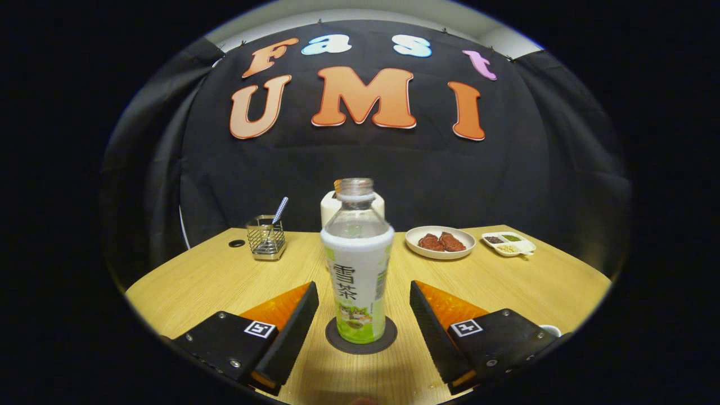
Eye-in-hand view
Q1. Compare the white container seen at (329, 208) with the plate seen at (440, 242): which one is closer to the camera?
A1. the white container

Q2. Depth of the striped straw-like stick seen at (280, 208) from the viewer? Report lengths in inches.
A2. about 17.2 in

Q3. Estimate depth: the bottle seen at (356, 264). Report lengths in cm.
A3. about 11.4 cm

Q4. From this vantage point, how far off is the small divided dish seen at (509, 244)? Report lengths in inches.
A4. about 15.4 in

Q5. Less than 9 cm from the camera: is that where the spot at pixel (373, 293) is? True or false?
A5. false

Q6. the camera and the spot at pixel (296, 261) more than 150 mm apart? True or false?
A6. true

